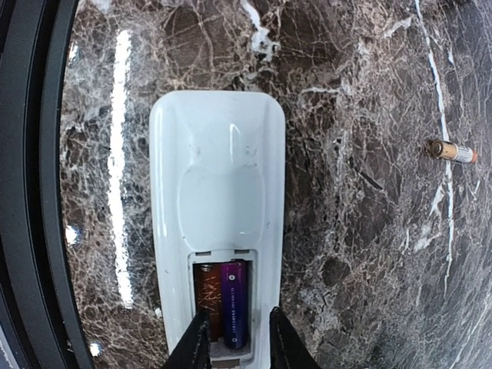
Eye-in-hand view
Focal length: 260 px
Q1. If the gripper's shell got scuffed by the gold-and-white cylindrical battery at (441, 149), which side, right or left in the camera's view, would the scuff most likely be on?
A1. right

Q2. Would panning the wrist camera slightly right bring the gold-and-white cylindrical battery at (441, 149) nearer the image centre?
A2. yes

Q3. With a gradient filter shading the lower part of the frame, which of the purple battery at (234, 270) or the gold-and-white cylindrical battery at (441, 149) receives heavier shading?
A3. the purple battery

